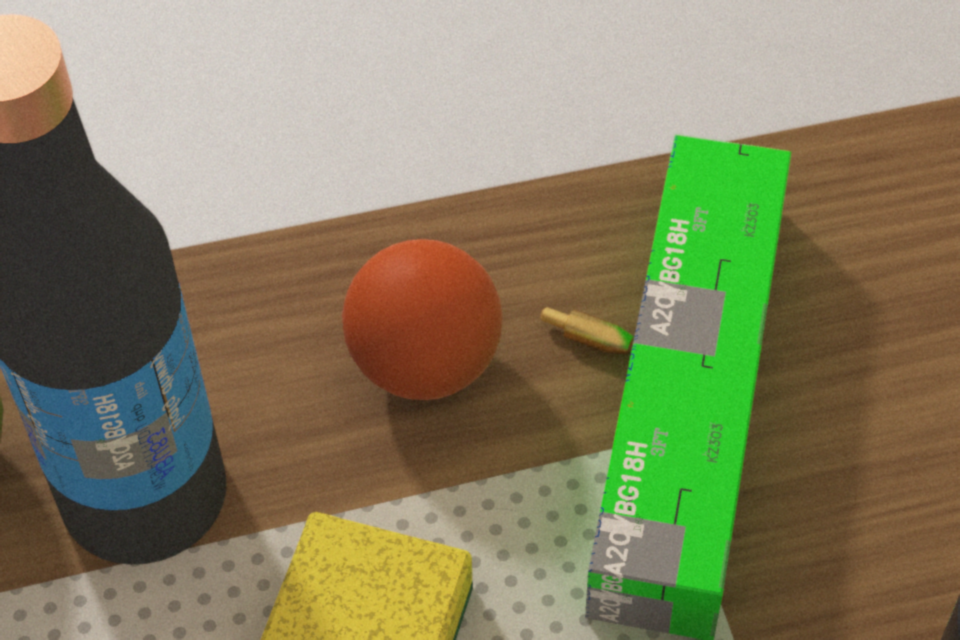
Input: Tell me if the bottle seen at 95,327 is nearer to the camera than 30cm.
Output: No
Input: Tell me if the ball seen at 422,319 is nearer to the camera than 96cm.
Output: Yes
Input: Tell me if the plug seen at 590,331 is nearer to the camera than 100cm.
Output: Yes
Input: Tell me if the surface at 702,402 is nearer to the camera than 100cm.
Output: Yes
